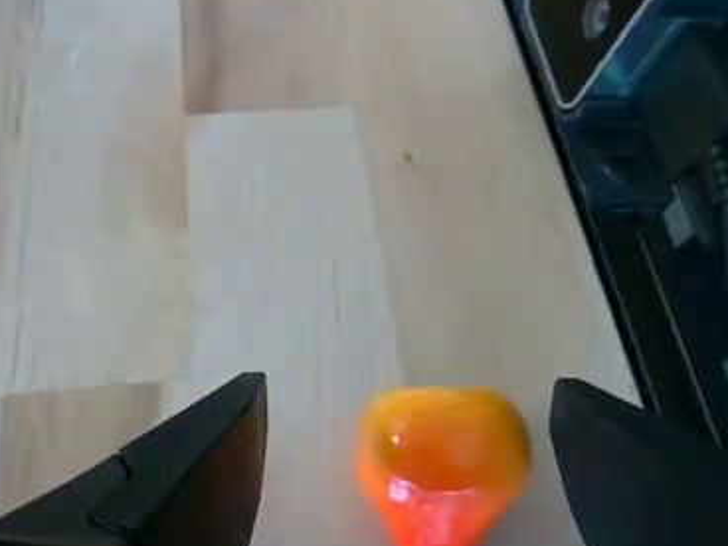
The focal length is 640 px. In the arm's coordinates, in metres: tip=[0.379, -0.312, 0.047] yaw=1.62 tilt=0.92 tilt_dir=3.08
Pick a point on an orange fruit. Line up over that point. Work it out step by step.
Orange fruit: at (442, 461)
Where the gripper would land: (411, 416)
Error right in the image ≈ 0.005 m
Error up in the image ≈ -0.008 m
Image right, in the arm's axes = (cos(yaw), sin(yaw)) = (cos(1.62), sin(1.62)) = (-0.049, 0.999)
Image up, in the arm's axes = (-sin(yaw), cos(yaw)) = (-0.999, -0.049)
Move = error right × image right + error up × image up = 0.005 × (-0.049, 0.999) + (-0.008) × (-0.999, -0.049) = (0.008, 0.005) m
Goal = tip + move = (0.379, -0.312) + (0.008, 0.005) = (0.387, -0.307) m
Length of the move = √(0.008² + 0.005²) = 0.009 m
Lined up before moving (within 0.02 m)? 0.009 < 0.02, so yes
